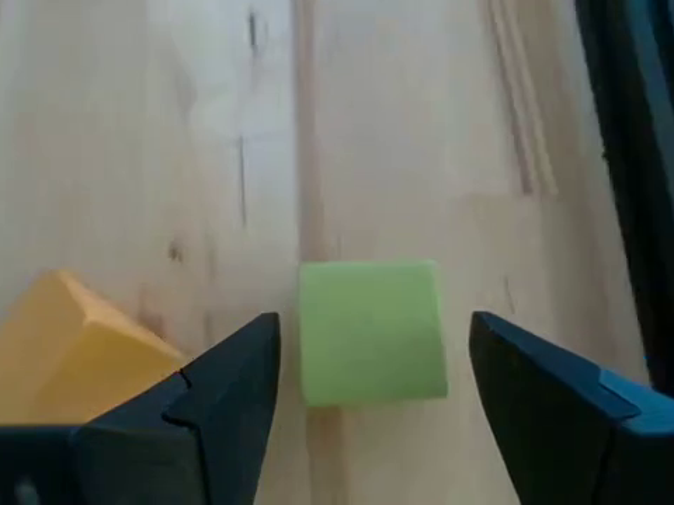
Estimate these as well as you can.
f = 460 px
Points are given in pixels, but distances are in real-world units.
Operator: distance between the spot at (504, 209) and the spot at (62, 244)? A rough figure will do.
Robot: 0.13 metres.
Operator: Please report the distance between the lens and the spot at (617, 76). A rough figure will do.
Robot: 0.14 metres.
Operator: How far back from the lens is the spot at (305, 251)? A rough figure will do.
Robot: 0.13 metres.
Operator: What's the straight distance from the spot at (305, 251) over to the spot at (617, 76)? A rough figure will do.
Robot: 0.11 metres.
